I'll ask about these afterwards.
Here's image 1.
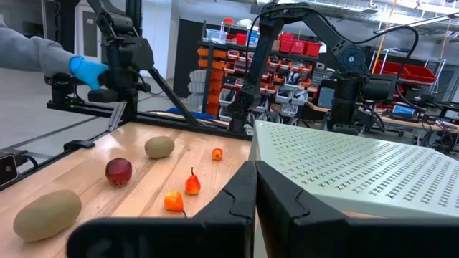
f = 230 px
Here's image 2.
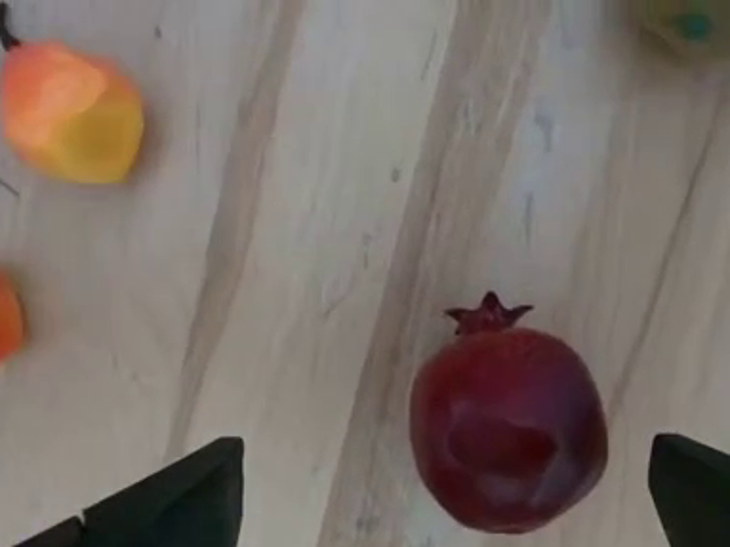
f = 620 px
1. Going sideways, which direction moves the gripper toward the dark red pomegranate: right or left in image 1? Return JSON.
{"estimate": "left"}
